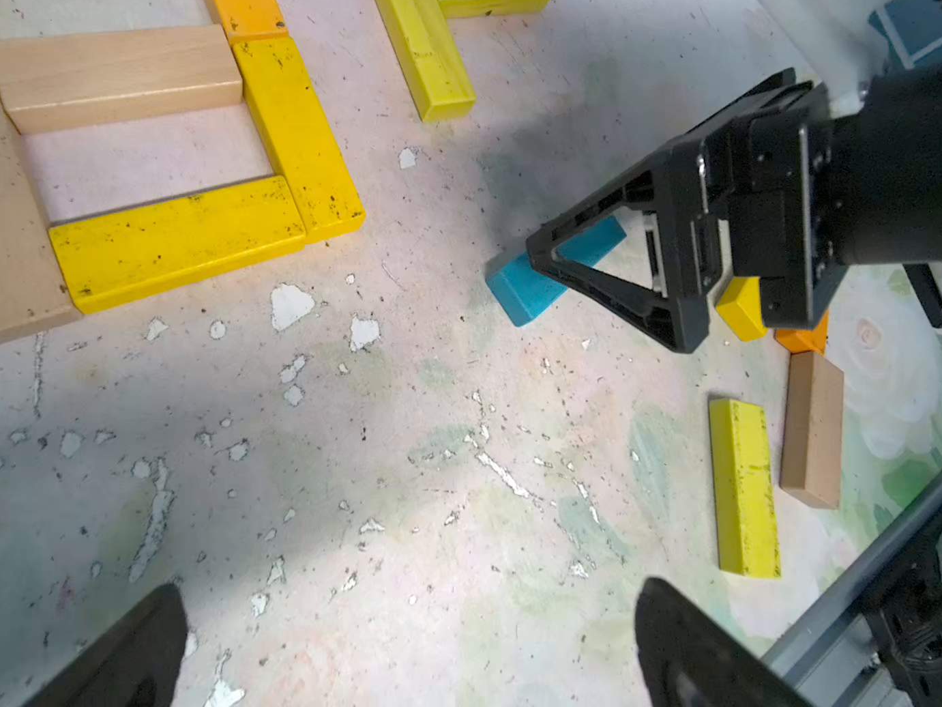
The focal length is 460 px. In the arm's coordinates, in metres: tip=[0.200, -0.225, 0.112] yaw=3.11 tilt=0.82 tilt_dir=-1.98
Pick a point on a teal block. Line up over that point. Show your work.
Teal block: at (527, 295)
Where the gripper would land: (318, 528)
Error right in the image ≈ 0.091 m
Error up in the image ≈ 0.096 m
Image right, in the arm's axes = (cos(yaw), sin(yaw)) = (cos(3.11), sin(3.11)) = (-1.000, 0.032)
Image up, in the arm's axes = (-sin(yaw), cos(yaw)) = (-0.032, -1.000)
Move = error right · image right + error up · image up = 0.091 · (-1.000, 0.032) + 0.096 · (-0.032, -1.000) = (-0.094, -0.093) m
Target = tip + move = (0.200, -0.225) + (-0.094, -0.093) = (0.106, -0.318) m
Length of the move = √((-0.094)² + (-0.093)²) = 0.132 m
Lined up to begin with (within 0.02 m)? 0.132 ≥ 0.02, so no
